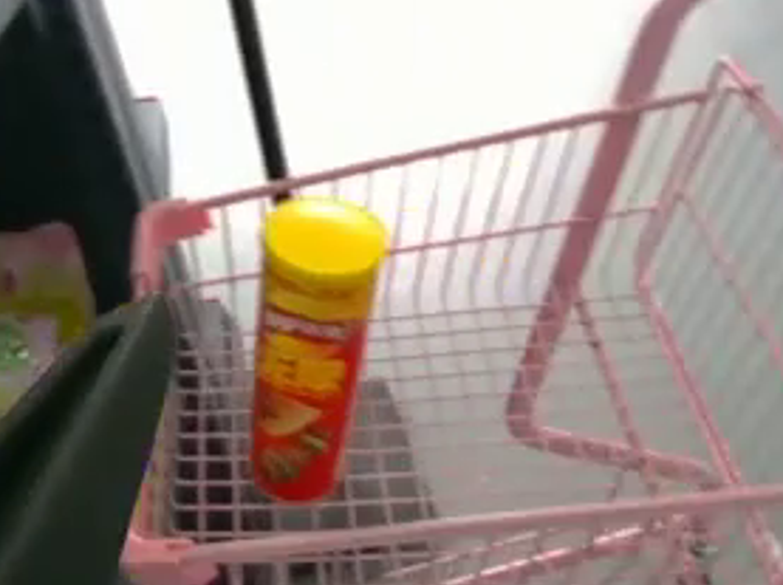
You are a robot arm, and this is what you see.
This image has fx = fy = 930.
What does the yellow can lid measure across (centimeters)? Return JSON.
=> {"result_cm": 6.5}
